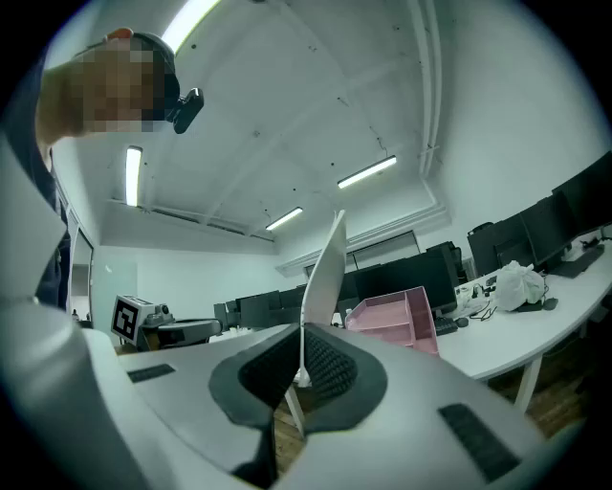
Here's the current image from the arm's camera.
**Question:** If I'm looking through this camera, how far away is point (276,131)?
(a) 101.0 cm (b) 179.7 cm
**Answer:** b

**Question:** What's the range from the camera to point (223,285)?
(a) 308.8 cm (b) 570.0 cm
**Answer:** a

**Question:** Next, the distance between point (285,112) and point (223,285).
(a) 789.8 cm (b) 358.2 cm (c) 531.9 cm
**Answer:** b

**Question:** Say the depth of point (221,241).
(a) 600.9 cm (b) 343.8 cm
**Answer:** b

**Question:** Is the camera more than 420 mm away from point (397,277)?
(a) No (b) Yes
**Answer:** b

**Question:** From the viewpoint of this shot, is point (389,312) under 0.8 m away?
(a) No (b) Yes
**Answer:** b

